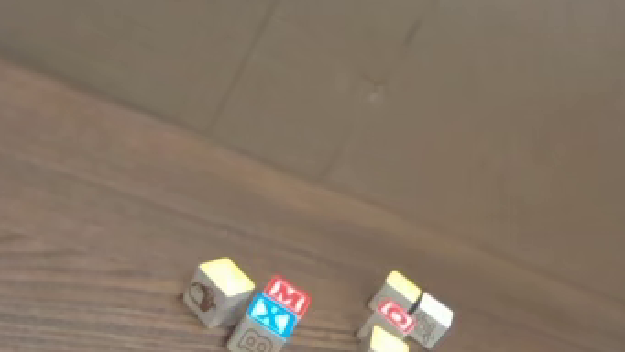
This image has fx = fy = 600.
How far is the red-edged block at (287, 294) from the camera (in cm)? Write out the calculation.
Actual span ≈ 3.1 cm
Endpoints: (269, 282), (306, 308)
Span in the image = √((306 − 269)² + (308 − 282)²) = 45 px
Depth = focal length × actual span / span in the image = 600 × 3.1 / 45 = 41.3 cm
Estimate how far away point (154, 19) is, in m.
0.557
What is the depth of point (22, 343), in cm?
30.1
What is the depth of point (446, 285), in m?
0.634
